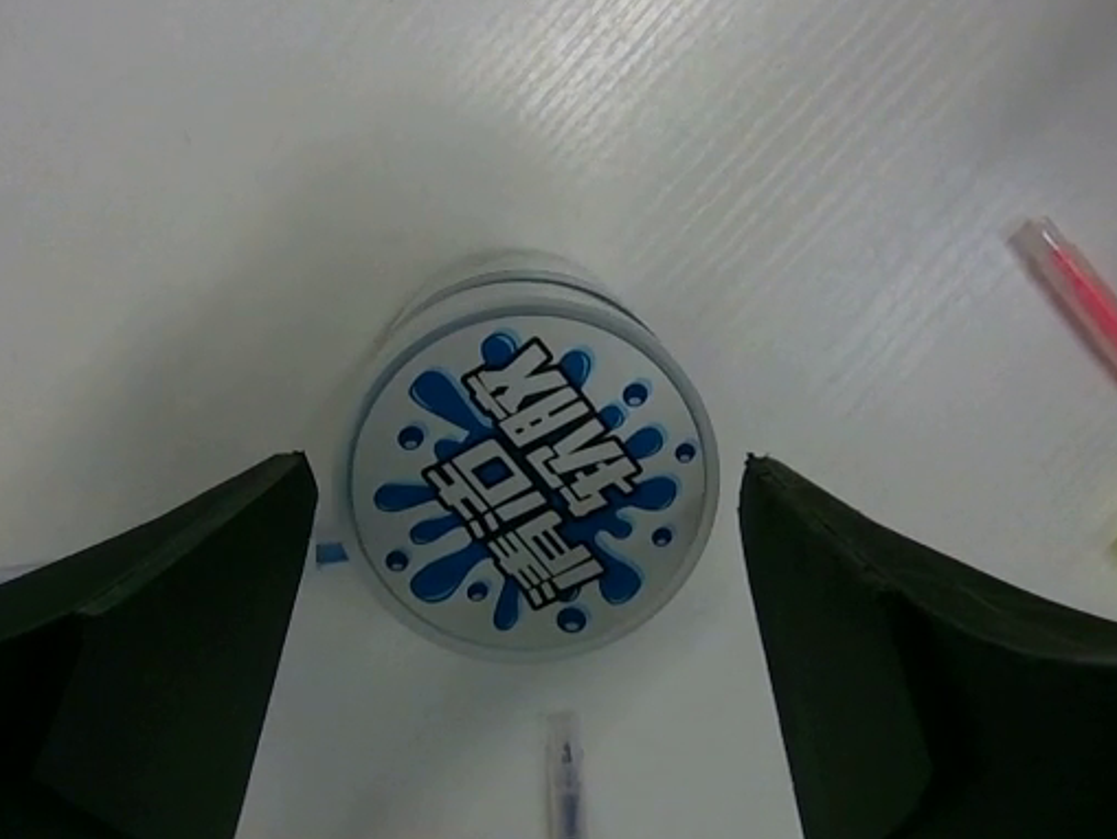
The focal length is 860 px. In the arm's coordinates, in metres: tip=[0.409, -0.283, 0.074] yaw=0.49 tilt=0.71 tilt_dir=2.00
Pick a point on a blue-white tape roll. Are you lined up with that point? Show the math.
Blue-white tape roll: pixel (532, 464)
Going straight down, the gripper lands at: (517, 476)
Offset right in the picture ~ 0.002 m
Offset up in the picture ~ 0.004 m
Picture right, in the arm's axes = (cos(yaw), sin(yaw)) = (cos(0.49), sin(0.49)) = (0.882, 0.471)
Picture up, in the arm's axes = (-sin(yaw), cos(yaw)) = (-0.471, 0.882)
Move = offset right * picture right + offset up * picture up = 0.002 * (0.882, 0.471) + 0.004 * (-0.471, 0.882) = (0.000, 0.004) m
New position = tip + move = (0.409, -0.283) + (0.000, 0.004) = (0.409, -0.279) m
Length of the move = sqrt(0.000**2 + 0.004**2) = 0.004 m
Lined up (within 0.02 m)? 0.004 < 0.02, so yes
